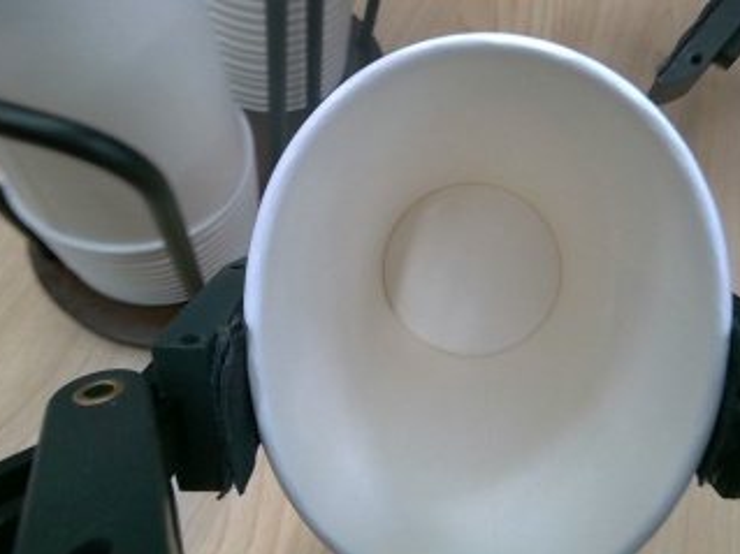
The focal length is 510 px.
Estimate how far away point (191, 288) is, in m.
0.16
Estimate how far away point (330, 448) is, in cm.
8.5
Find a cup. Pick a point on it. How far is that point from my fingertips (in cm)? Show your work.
Where the fingertips would meet: at (444, 311), depth: about 11.4 cm
Cup: at (479, 302), depth: about 14.0 cm
Ahead = object depth - fingertip depth = 14.0 - 11.4 = 2.6 cm
Right of the fingertips: about 1.2 cm
Down from the fingertips: about -0.1 cm
Distance = sqrt(ahead^2 + right^2 + down^2) = sqrt(2.6^2 + 1.2^2 + (-0.1)^2) = 2.9 cm
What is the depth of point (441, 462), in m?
0.10
